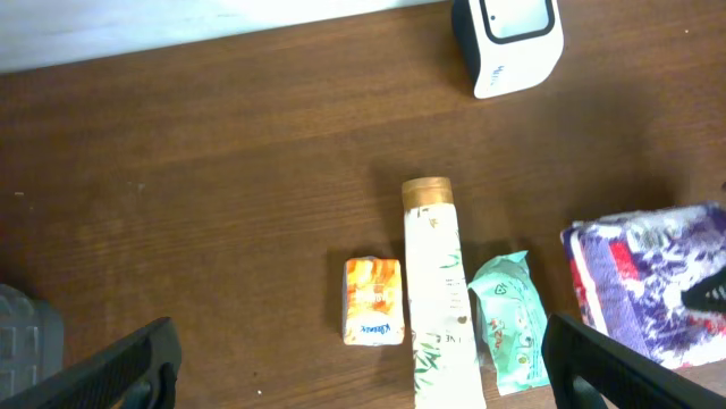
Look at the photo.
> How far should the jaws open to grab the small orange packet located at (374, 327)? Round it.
Roughly 5 centimeters.
